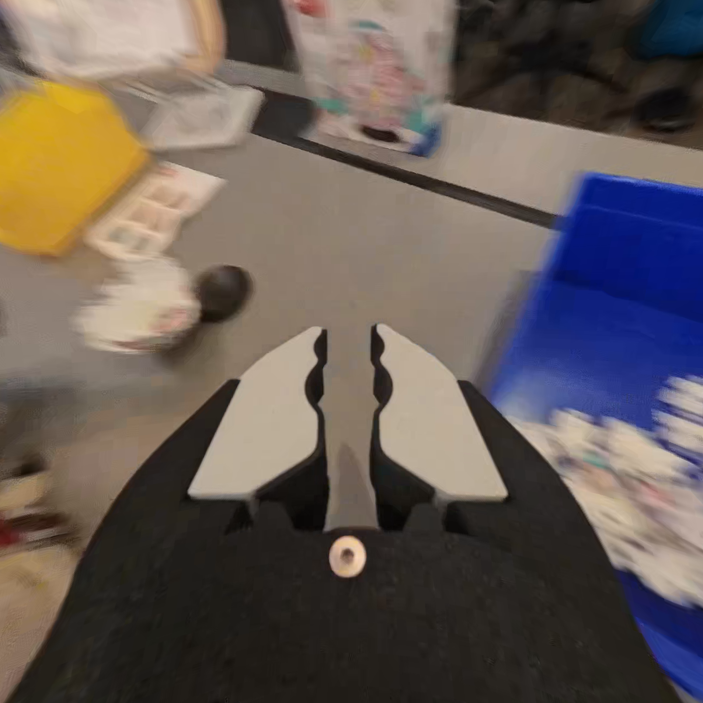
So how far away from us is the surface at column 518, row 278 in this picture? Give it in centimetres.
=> The depth is 32.8 centimetres.
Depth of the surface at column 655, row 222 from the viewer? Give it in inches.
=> Its depth is about 9.4 inches.
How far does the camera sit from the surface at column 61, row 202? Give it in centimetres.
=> Approximately 49.0 centimetres.
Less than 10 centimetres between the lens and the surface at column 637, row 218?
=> nope
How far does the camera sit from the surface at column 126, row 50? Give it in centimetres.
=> Approximately 42.6 centimetres.
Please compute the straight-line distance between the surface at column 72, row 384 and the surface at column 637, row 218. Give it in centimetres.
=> I'd say 64.1 centimetres.
